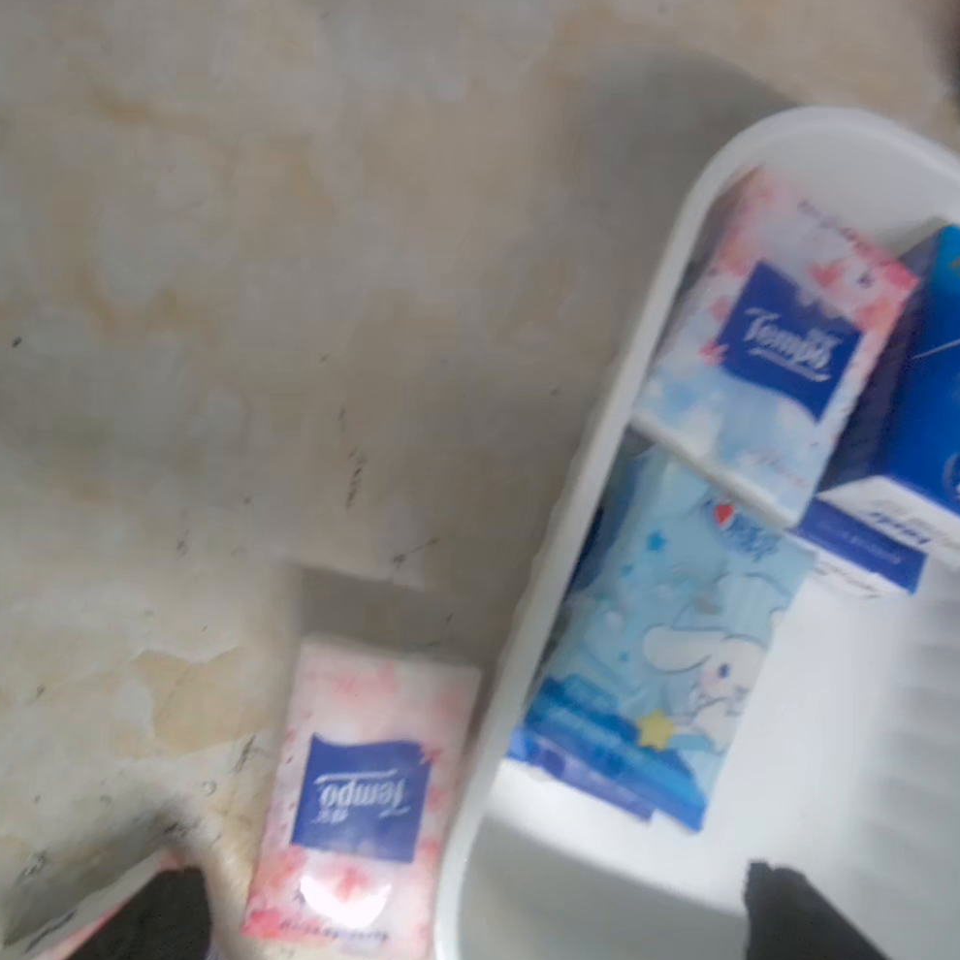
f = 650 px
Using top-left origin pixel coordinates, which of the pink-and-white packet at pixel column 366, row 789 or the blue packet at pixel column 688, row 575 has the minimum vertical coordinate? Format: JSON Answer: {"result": "the blue packet"}
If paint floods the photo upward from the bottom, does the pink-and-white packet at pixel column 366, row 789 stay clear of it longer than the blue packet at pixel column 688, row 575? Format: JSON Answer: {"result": "no"}
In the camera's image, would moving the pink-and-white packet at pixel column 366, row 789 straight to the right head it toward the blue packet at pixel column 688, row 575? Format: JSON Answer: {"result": "yes"}
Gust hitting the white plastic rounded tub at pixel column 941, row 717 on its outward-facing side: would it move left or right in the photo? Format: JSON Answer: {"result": "left"}
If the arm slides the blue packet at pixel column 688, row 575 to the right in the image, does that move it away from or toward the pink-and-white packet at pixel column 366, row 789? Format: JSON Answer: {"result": "away from"}
